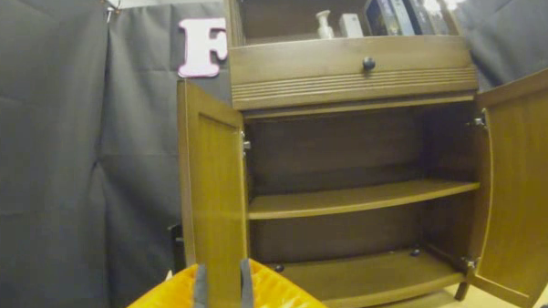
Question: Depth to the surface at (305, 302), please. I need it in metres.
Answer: 0.102

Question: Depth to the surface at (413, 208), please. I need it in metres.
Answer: 0.362

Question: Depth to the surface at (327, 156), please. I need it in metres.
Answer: 0.352

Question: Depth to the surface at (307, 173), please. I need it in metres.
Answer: 0.352

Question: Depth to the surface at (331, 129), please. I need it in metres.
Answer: 0.350

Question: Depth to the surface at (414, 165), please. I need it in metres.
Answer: 0.360

